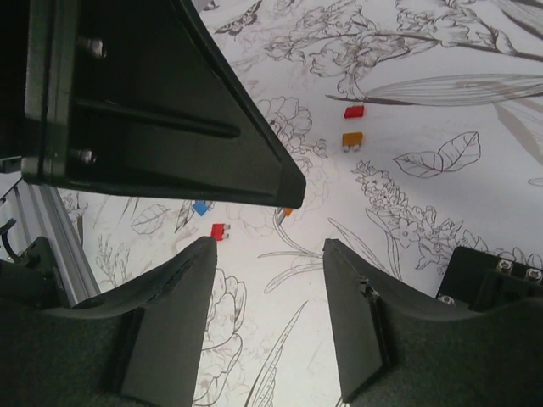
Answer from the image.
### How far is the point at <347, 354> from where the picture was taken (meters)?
0.106 meters

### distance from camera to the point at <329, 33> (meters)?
0.413 meters

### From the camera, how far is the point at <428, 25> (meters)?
0.343 meters

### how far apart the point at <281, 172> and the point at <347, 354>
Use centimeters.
6.5 centimeters

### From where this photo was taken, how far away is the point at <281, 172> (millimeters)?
122 millimeters

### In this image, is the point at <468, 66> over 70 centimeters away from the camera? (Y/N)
N

